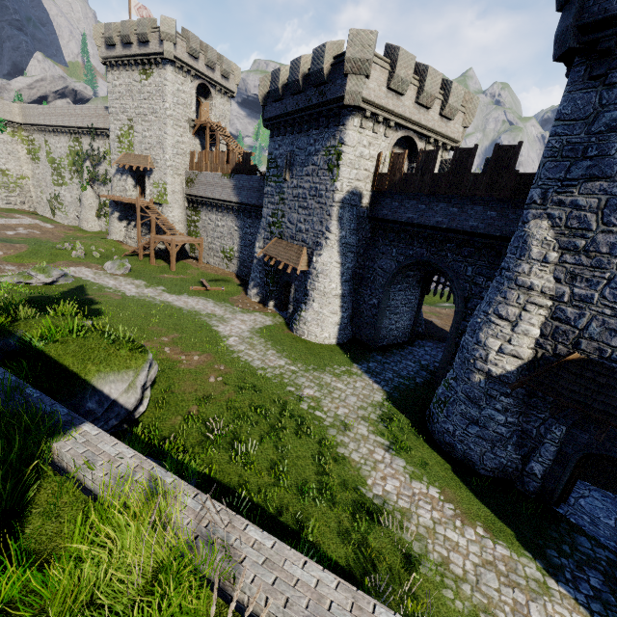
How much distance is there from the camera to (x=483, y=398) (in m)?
11.5

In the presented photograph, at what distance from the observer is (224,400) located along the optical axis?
13438mm

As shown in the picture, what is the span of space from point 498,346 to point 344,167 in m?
12.7

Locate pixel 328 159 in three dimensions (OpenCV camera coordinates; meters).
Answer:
(1.20, -9.06, 18.77)

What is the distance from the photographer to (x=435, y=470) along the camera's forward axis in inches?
445

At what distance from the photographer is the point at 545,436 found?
10531 mm

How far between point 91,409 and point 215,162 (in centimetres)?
3284

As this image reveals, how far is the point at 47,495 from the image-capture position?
361 cm

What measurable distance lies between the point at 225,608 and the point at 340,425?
34.5 feet

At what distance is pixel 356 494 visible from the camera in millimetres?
9891

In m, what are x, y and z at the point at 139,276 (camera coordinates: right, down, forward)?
(-15.93, -3.04, 29.05)

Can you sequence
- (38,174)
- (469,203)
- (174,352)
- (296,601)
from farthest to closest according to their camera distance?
(38,174) → (174,352) → (469,203) → (296,601)

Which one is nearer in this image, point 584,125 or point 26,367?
point 26,367

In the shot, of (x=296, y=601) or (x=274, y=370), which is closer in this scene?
(x=296, y=601)

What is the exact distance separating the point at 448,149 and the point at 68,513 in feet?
85.7

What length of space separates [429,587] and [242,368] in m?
11.3

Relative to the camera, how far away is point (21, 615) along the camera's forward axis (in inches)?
102

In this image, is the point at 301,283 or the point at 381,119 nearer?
the point at 381,119

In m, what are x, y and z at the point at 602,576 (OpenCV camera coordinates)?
(8.06, 7.34, 8.47)

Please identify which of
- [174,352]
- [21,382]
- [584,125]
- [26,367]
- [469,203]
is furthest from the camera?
[174,352]

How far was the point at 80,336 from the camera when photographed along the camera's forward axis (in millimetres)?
9633

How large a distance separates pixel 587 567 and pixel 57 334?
1686cm

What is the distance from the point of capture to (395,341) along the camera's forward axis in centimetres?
2247
